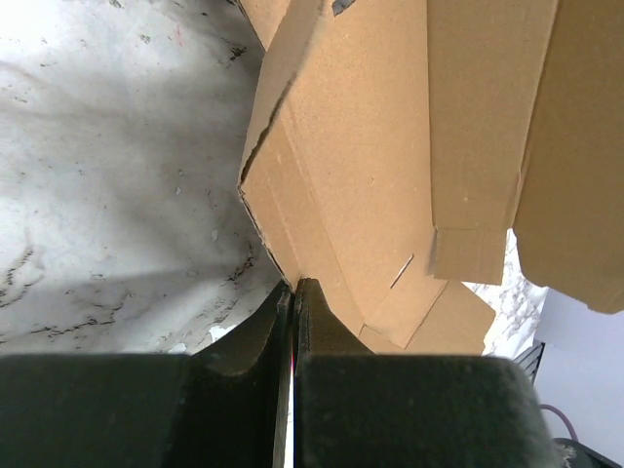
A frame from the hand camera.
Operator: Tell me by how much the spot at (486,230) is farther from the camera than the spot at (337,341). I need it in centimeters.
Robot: 17 cm
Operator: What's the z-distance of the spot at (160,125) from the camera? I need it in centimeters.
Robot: 12 cm
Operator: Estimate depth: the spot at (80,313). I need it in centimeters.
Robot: 12 cm
